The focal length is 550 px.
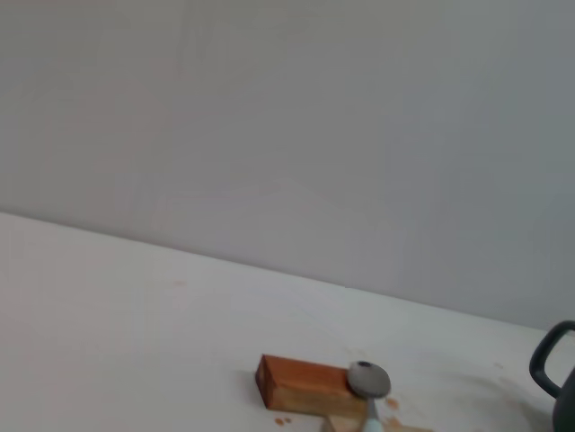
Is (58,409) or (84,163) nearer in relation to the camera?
(58,409)

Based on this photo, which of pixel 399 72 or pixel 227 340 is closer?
pixel 227 340

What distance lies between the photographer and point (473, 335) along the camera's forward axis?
1.750 feet

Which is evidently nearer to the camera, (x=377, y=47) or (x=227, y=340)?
(x=227, y=340)

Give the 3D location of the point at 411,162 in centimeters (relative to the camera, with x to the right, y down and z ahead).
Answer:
(12.1, -5.2, 51.2)

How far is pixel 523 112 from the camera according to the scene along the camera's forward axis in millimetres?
526

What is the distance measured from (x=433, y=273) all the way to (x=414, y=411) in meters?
0.239

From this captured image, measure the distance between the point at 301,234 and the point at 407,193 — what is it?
0.110 m

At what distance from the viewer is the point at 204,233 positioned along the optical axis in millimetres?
481

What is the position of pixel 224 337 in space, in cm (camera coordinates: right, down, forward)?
(-3.7, 7.7, 35.4)

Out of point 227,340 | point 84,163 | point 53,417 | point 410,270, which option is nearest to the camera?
point 53,417

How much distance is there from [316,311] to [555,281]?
1.046ft

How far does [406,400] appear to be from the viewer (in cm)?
35.5

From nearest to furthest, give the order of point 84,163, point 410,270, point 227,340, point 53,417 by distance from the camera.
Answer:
point 53,417 < point 227,340 < point 84,163 < point 410,270

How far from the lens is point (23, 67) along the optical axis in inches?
15.76

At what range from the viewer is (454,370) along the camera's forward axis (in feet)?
1.415

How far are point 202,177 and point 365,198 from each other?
0.154m

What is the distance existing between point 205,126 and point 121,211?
9.9cm

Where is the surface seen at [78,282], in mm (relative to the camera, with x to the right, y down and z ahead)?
(-132, 42, 359)

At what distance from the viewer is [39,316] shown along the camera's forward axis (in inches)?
12.04

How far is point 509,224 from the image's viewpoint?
0.567m

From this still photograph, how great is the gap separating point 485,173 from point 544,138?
0.068 m

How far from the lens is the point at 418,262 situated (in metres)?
0.553
